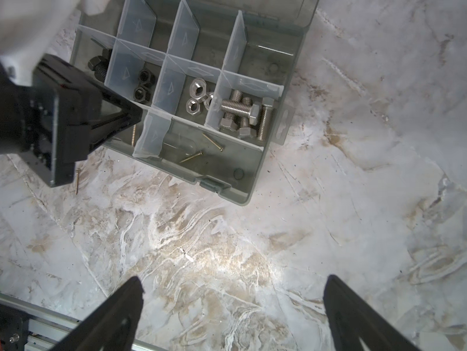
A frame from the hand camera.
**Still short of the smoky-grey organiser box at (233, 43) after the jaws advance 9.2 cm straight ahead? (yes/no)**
Yes.

